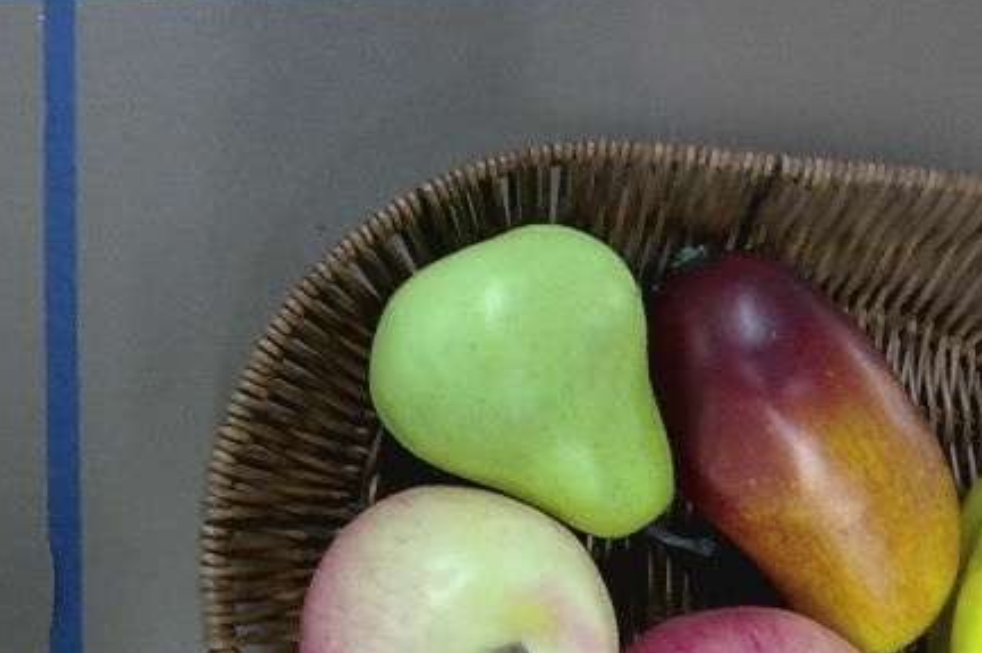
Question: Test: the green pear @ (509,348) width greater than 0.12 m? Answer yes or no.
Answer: no

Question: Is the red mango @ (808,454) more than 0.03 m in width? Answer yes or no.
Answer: yes

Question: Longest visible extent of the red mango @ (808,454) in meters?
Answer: 0.111 m

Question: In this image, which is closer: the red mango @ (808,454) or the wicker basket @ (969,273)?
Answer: the red mango

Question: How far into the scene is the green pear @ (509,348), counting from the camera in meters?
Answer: 0.261 m

